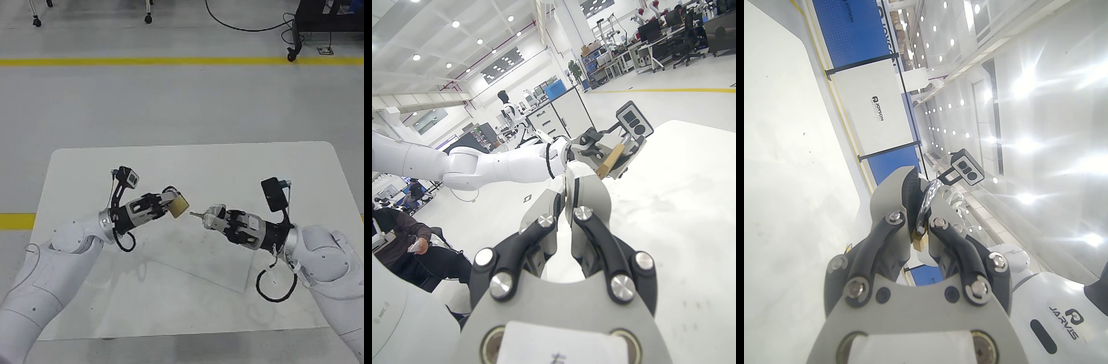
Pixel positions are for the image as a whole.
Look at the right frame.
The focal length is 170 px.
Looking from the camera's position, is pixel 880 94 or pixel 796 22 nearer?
pixel 796 22

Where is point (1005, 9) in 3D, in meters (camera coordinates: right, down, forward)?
(2.188, -4.781, 4.175)

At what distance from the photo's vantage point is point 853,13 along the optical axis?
7.273 ft

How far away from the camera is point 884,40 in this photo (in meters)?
2.42

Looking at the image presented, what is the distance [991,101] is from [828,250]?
722.0 cm

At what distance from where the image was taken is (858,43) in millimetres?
2382

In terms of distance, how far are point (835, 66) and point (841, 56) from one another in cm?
17.9

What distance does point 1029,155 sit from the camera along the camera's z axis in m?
5.50

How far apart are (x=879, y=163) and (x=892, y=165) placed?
0.25 m

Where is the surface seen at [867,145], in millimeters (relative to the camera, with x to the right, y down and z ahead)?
(-1082, -679, 2986)

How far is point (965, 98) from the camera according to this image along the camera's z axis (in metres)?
7.31

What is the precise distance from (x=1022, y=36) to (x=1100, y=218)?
546.4 cm

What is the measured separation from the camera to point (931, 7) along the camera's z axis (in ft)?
19.26

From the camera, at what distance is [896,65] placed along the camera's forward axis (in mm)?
2586

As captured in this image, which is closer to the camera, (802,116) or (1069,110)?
(802,116)

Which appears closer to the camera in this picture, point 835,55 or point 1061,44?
point 835,55

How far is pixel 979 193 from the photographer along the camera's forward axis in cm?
804.0
